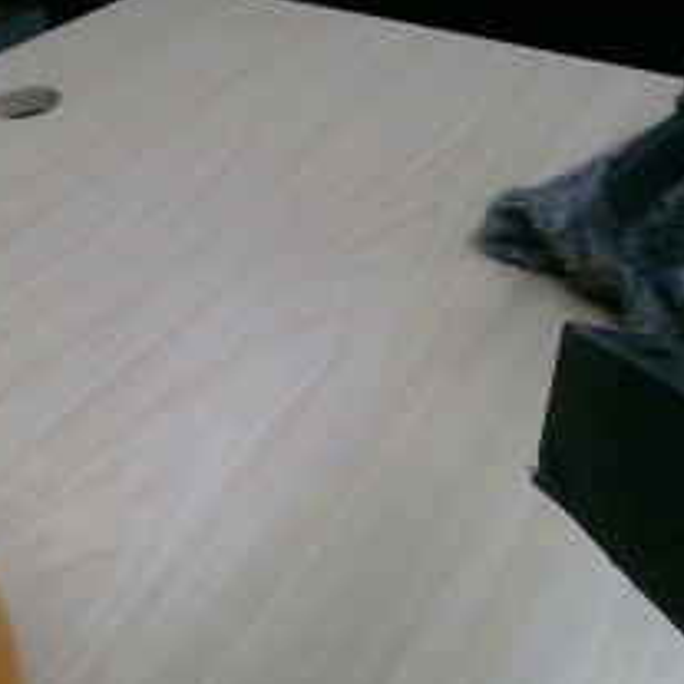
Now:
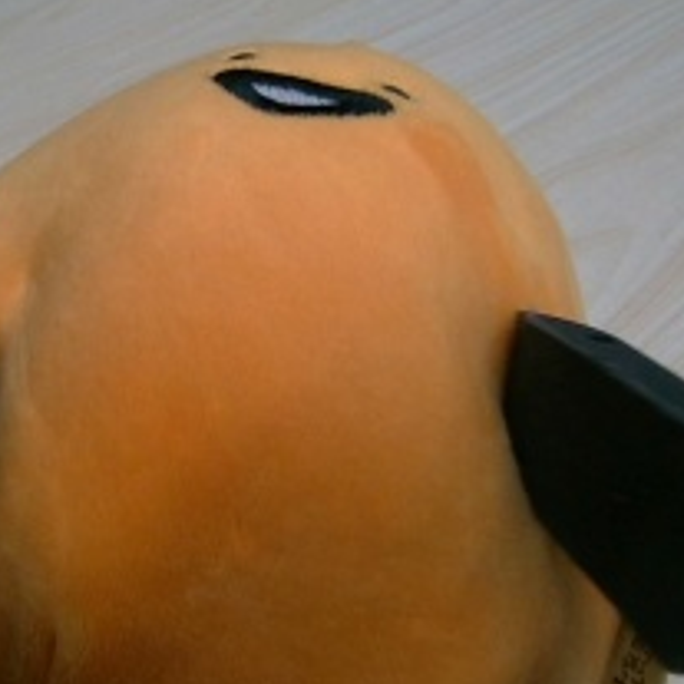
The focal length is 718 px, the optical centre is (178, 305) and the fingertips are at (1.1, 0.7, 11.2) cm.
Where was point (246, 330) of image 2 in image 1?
out of view
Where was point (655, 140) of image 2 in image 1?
[227, 368]
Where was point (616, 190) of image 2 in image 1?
[190, 425]
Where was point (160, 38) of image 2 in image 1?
out of view
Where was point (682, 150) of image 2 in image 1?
[246, 375]
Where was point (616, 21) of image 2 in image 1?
[211, 248]
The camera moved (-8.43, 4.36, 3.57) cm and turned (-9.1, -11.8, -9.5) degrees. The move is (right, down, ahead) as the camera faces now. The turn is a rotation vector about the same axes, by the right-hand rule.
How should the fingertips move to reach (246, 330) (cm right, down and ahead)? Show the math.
Same point in image 1: out of view, so can't triangulate
Depth by eye: about 8.6 cm
Right of the camera = (x - centre x) * depth / focal length = (246 - 178) * 8.6 / 718 = 0.8 cm
Down from the camera = (y - centre y) * depth / focal length = (330 - 305) * 8.6 / 718 = 0.3 cm
Offset = (right, down, depth) - fingertips = (0.8, 0.3, 8.6) - (1.1, 0.7, 11.2) = (-0.3, -0.4, -2.6) cm
Would closing now pinch that exact spot? maybe
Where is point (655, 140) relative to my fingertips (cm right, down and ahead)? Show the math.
Same point in image 1: (227, 368)
Lens distortion: small
Without the rotation = (227, 368) rotated by (9.1, 11.8, 9.5) degrees = (377, 274)
Disparity in x = 377 - 655 = -278 px
Pixels from centre = 377 - 178 = 199 px
Depth = (focal length * move right - pixels from centre * move ahead) / disparity = (718 * (-8.43) - 199 * 3.57) / (-278) = (-6052.74 - 710.43) / (-278) = -6763.17 / (-278) = 24.3 cm
Right of the camera: about 16.3 cm
Down from the camera: about -5.7 cm
Offset = (right, down, depth) - fingertips = (16.3, -5.7, 24.3) - (1.1, 0.7, 11.2) = (15.2, -6.4, 13.1) cm
Would closing now pinch that exact spot? no
